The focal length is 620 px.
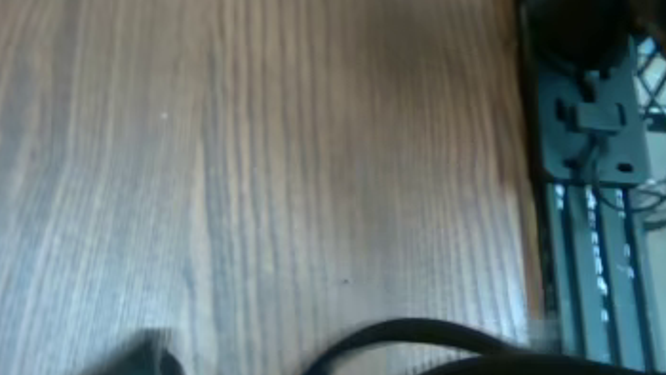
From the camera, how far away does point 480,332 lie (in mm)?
351

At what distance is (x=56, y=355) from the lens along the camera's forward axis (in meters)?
0.320

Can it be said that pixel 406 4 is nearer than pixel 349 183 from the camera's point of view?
No

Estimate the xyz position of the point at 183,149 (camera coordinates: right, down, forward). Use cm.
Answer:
(-8.6, -2.2, 36.1)

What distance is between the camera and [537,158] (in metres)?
0.370

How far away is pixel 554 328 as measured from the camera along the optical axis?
1.166 feet

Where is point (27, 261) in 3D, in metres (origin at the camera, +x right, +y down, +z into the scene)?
(-0.159, 0.038, 0.331)

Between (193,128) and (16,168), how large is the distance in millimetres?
97

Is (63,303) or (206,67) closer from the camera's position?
(63,303)

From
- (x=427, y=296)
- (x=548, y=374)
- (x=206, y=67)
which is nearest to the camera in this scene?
(x=548, y=374)

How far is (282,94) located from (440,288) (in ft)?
0.489

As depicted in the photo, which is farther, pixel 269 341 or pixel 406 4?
pixel 406 4

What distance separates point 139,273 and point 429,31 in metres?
0.235

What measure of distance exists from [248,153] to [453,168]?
12.5 cm

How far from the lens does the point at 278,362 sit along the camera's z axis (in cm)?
33.3

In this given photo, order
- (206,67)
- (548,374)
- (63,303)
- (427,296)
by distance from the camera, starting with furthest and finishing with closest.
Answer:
(206,67) → (427,296) → (63,303) → (548,374)

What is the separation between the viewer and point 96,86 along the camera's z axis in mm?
364

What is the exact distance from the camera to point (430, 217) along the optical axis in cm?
36.8

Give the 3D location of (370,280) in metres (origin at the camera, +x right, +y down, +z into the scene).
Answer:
(0.021, 0.052, 0.352)

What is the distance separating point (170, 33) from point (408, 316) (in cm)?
22.2

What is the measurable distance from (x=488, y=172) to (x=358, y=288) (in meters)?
0.109

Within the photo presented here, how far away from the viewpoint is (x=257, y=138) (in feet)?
1.209

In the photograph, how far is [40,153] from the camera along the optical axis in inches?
13.73
